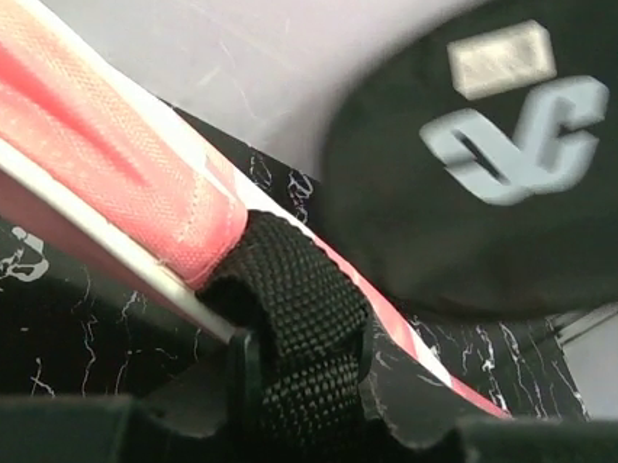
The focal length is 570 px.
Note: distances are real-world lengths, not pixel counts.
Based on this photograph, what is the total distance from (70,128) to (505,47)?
0.352m

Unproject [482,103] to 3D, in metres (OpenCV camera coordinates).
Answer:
(0.119, -0.088, 0.388)

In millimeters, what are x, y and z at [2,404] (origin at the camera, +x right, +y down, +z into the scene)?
(-19, 11, 35)

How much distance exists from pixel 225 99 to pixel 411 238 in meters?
0.202

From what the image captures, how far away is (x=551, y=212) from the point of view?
0.352 metres

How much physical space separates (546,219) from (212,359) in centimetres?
30.4

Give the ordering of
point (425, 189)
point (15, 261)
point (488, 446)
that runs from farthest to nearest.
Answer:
1. point (425, 189)
2. point (15, 261)
3. point (488, 446)

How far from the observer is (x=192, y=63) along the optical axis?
44.7 centimetres

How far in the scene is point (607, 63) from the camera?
35.1cm

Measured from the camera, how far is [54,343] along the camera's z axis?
282 mm

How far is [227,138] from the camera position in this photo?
490mm

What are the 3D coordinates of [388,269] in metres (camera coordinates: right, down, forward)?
(0.053, 0.025, 0.378)

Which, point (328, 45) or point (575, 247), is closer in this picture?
point (575, 247)

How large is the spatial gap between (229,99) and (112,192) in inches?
15.09

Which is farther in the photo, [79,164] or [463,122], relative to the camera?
[463,122]

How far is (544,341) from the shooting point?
642mm

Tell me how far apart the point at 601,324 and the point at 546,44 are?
0.463 metres

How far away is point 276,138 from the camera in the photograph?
505mm

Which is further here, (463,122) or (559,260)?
(463,122)

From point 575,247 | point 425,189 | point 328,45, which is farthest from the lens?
point 328,45

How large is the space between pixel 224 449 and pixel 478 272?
32.0 centimetres

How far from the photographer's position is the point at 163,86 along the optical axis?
459 mm

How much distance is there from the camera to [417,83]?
413mm
